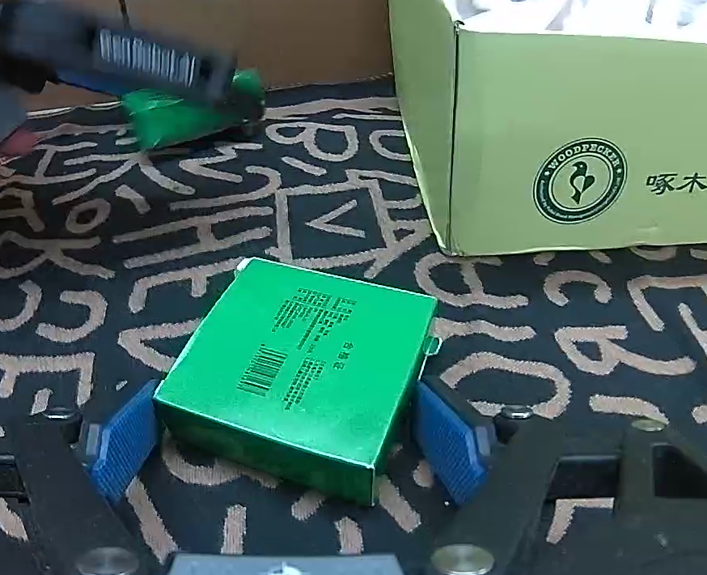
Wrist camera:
- i need the depth for the spot at pixel (226, 435)
Report lengths in inches.
- 4.9 in
- Which is farther from the spot the photo was taken from, the spot at pixel (61, 546) or the spot at pixel (318, 338)?
- the spot at pixel (318, 338)
- Distance of the spot at pixel (95, 534) from the lens? Report lengths in inches.
- 2.4 in
- What depth would a depth sensor at the camera report for the spot at pixel (394, 136)? Report lengths in inches.
- 11.0 in
